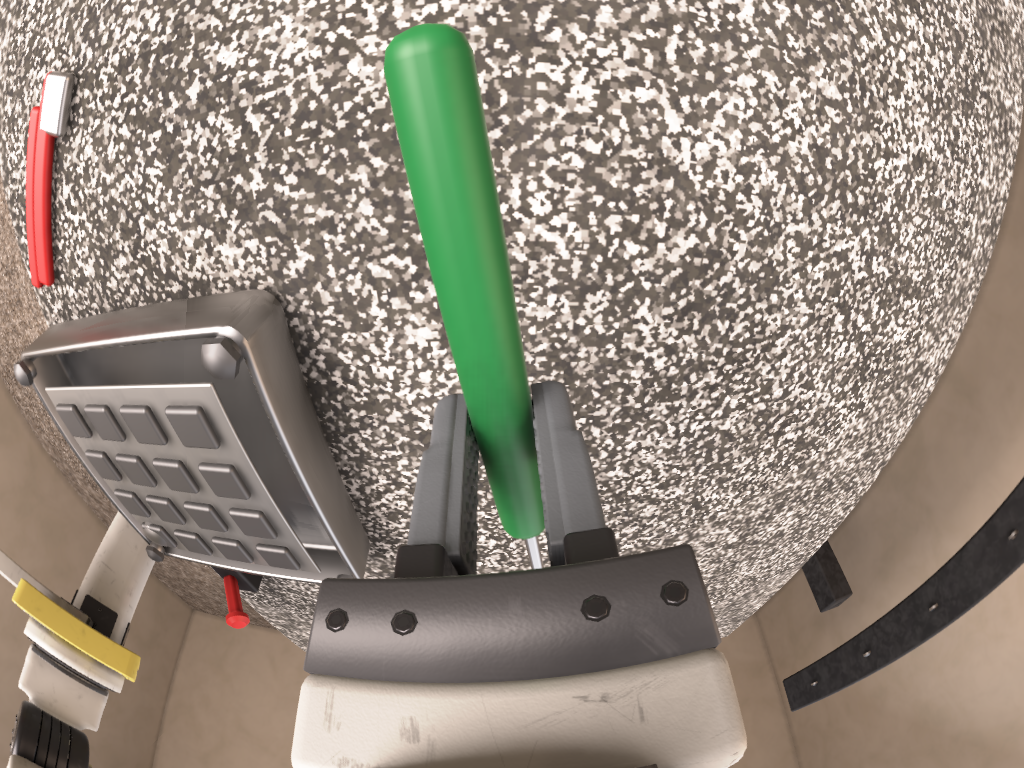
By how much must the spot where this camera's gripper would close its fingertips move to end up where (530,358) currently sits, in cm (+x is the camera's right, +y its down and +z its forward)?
(1.5, -2.5, 15.2)

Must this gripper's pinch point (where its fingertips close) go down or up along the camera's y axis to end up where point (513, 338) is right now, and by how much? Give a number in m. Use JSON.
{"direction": "up", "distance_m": 0.018}

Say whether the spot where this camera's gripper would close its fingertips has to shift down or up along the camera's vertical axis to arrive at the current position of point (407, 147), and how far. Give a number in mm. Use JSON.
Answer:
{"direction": "up", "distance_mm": 53}

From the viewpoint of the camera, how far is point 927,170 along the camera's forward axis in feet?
0.596

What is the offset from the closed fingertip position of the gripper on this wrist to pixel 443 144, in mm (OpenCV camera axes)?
(-10, -52, -62)

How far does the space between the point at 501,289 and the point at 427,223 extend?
0.071ft

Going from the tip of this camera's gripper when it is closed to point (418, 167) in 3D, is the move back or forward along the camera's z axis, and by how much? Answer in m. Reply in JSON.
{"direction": "back", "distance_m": 0.059}

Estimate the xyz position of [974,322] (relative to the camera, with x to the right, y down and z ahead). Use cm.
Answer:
(224.2, -29.8, 110.7)

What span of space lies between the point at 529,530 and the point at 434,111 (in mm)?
129

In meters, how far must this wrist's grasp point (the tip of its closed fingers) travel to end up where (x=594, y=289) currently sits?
0.150

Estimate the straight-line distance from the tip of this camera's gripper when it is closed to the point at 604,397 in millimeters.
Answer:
190

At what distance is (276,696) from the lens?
2339 millimetres

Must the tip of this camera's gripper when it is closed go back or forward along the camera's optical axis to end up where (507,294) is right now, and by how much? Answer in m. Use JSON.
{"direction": "back", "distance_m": 0.039}

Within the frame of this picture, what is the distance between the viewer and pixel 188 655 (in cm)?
241.3

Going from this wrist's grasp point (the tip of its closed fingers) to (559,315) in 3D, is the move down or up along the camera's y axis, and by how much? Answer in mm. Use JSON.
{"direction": "up", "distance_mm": 51}

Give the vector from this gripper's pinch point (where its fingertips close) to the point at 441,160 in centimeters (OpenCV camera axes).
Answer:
(-1.1, -4.9, -6.1)

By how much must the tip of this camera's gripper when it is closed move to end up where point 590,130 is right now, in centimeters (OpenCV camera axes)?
(4.5, -14.4, 6.4)

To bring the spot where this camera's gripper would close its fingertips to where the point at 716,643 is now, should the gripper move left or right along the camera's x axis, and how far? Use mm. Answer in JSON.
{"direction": "right", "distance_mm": 33}

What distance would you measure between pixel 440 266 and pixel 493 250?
0.012 meters

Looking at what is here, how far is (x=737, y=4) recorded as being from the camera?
0.459 ft
